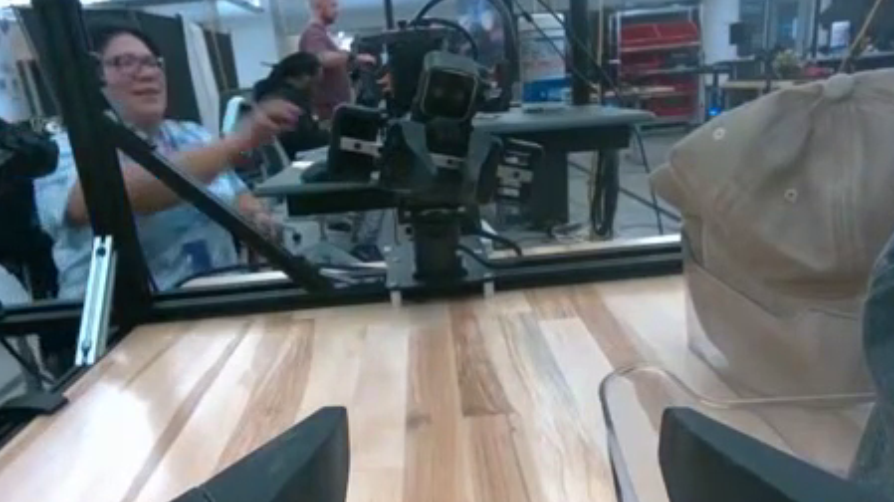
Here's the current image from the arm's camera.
(1) What's the camera depth reading for the hat at (793, 182)?
Solution: Approximately 430 mm.
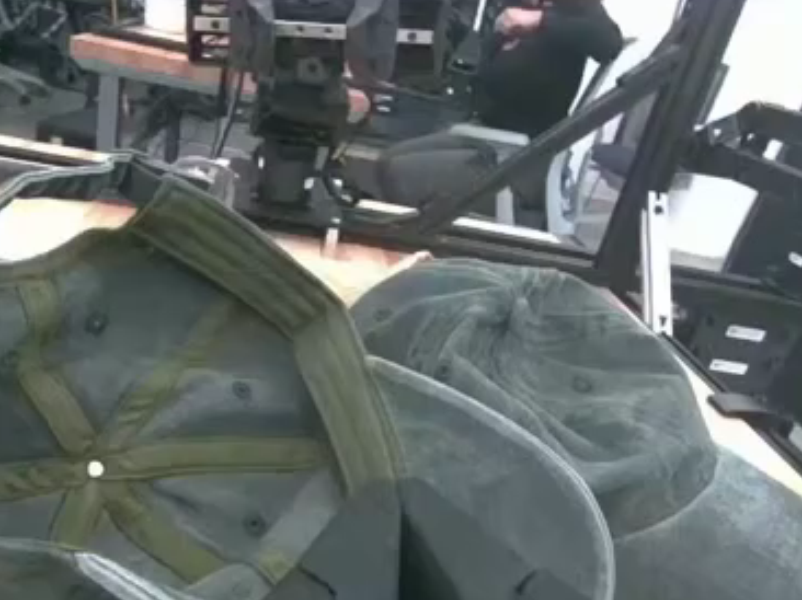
(2) What's the camera depth reading for the fabric at (150, 425)?
Solution: Approximately 301 mm.
